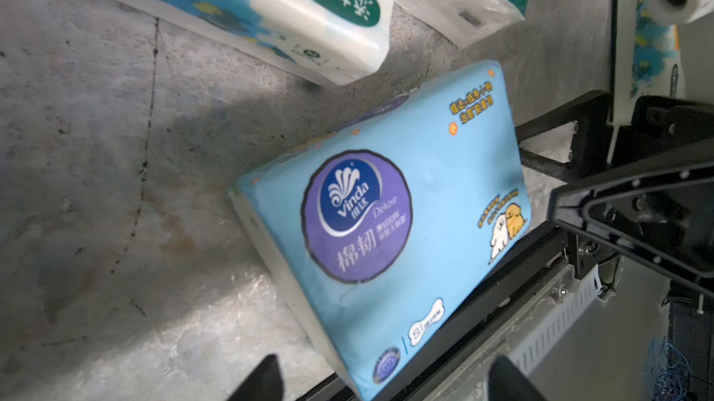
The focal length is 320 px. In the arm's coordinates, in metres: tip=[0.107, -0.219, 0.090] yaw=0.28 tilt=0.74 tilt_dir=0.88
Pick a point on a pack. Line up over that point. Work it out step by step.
Pack: at (394, 230)
Going straight down, the gripper lands at: (340, 326)
Offset right in the picture ≈ 0.026 m
Offset up in the picture ≈ 0.031 m
Picture right, in the arm's axes = (cos(yaw), sin(yaw)) = (cos(0.28), sin(0.28)) = (0.961, 0.276)
Picture up, in the arm's axes = (-sin(yaw), cos(yaw)) = (-0.276, 0.961)
Move = offset right × picture right + offset up × picture up = 0.026 × (0.961, 0.276) + 0.031 × (-0.276, 0.961) = (0.016, 0.037) m
Goal = tip + move = (0.107, -0.219) + (0.016, 0.037) = (0.123, -0.182) m
Distance to move = √(0.016² + 0.037²) = 0.040 m
Lined up before moving (within 0.02 m)? 0.040 ≥ 0.02, so no
